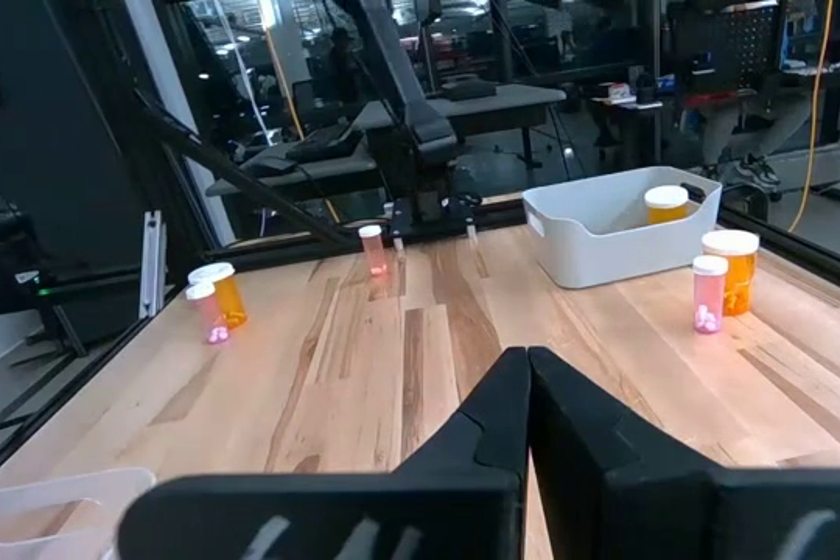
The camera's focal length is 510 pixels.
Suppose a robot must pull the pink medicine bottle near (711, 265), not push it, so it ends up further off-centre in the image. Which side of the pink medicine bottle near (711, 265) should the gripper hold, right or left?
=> right
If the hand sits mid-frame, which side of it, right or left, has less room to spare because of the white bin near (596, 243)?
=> right
